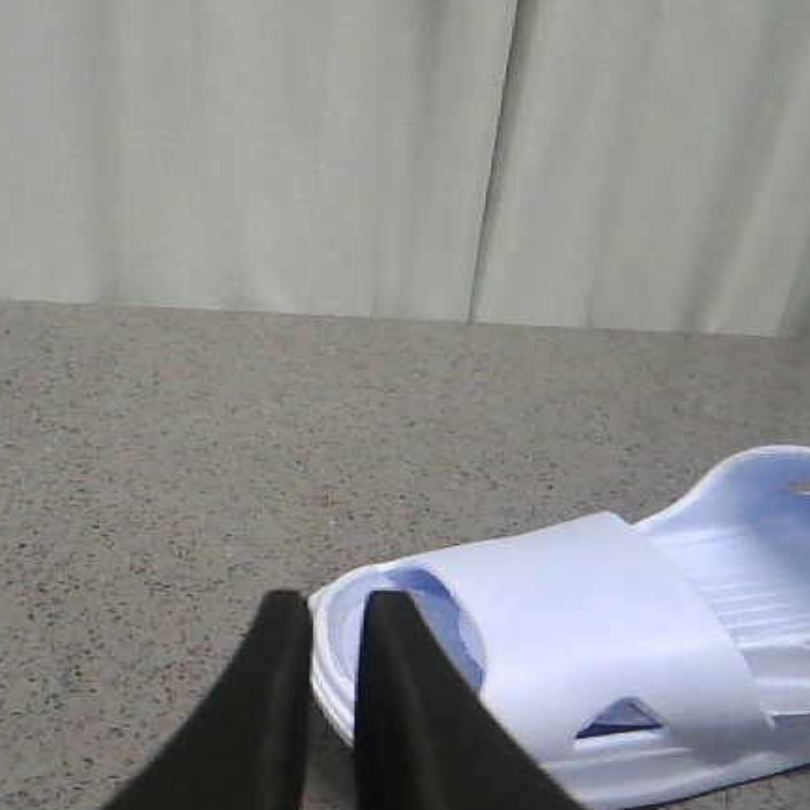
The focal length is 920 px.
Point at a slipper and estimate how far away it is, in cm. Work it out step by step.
Position in the image: (741, 636)
Endpoints: (608, 514), (681, 795)
Size in pixels = sqrt((681 - 608)**2 + (795 - 514)**2) = 290 px
Actual size ~ 9.3 cm
Depth = focal length * actual size / size in pixels = 920 * 9.3 / 290 = 29.5 cm
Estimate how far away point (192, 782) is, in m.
0.07
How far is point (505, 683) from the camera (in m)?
0.26
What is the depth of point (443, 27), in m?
0.55
